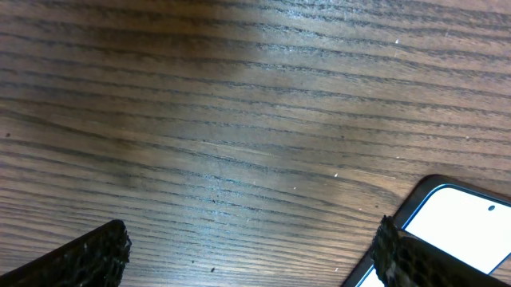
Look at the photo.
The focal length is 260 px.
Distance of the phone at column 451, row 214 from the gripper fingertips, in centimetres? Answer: 10.0
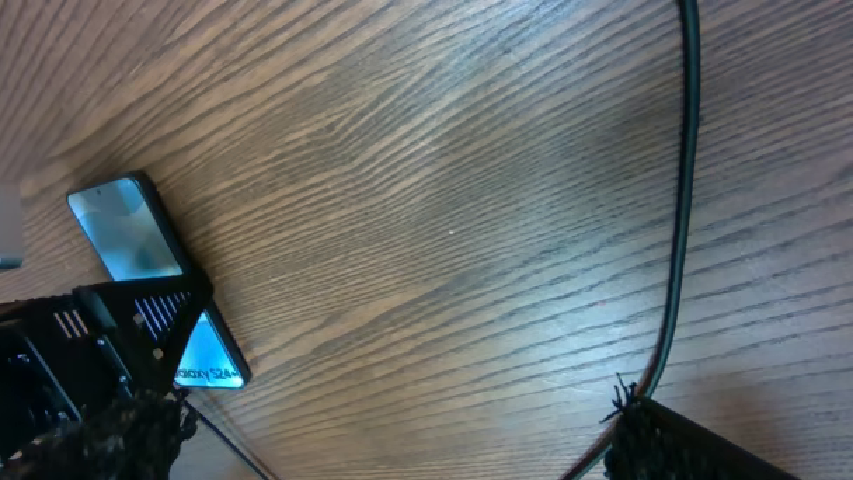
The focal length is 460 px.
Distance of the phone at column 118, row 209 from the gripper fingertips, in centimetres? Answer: 25.3
